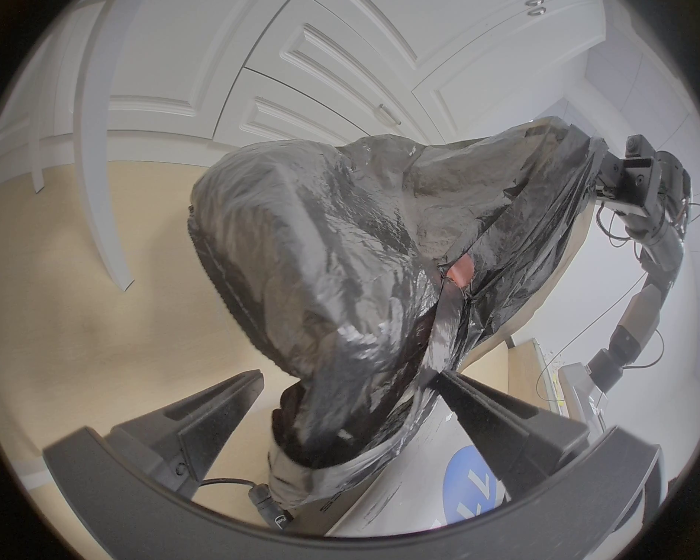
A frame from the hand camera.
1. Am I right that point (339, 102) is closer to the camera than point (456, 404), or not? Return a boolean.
False
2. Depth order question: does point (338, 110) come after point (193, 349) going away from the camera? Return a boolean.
True
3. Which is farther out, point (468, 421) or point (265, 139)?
Point (265, 139).
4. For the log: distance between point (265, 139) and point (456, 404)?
58.3cm.
